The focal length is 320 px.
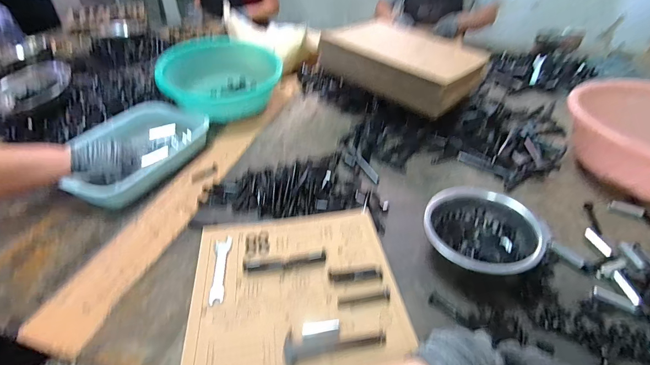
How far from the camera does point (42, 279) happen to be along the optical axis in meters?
0.520

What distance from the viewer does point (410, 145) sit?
807 millimetres

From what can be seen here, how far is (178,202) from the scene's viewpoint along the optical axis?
2.147 ft

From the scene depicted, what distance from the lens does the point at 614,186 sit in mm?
684

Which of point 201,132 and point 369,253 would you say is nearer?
point 369,253

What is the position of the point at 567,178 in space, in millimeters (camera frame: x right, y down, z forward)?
(544, -10, 714)

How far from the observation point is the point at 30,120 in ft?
2.993

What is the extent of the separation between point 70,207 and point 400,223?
2.229 ft

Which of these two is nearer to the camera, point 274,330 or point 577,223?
point 274,330

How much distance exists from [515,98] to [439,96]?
1.526 ft

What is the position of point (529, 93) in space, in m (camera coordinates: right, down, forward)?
(0.658, -0.286, 1.026)

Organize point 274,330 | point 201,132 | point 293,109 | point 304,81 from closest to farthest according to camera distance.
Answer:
1. point 274,330
2. point 201,132
3. point 293,109
4. point 304,81

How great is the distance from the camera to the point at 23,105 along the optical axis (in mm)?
899

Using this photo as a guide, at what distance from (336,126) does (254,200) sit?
37.0 cm

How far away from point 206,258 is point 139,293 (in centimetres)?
11.7

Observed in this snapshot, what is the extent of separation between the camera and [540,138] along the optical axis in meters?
0.798

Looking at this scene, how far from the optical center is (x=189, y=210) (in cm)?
64.1

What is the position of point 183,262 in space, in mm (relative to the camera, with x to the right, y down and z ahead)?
(-247, 139, 546)

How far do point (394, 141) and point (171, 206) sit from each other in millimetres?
544

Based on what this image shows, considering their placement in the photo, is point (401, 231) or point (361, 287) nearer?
point (361, 287)

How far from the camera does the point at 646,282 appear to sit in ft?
1.643

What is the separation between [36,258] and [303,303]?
487 mm

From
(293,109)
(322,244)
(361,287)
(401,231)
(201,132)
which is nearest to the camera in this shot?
(361,287)
